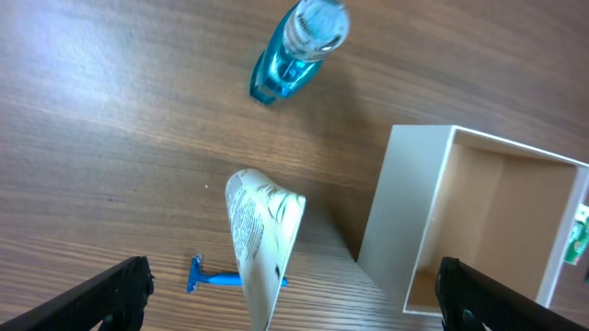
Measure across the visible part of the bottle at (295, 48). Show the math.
Physical size ≈ 3.8 cm
Endpoints: (275, 31), (319, 68)
Size in pixels = √((319 - 275)² + (68 - 31)²) = 57 px
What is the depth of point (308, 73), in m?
0.205
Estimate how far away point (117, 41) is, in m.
0.294
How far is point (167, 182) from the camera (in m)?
0.323
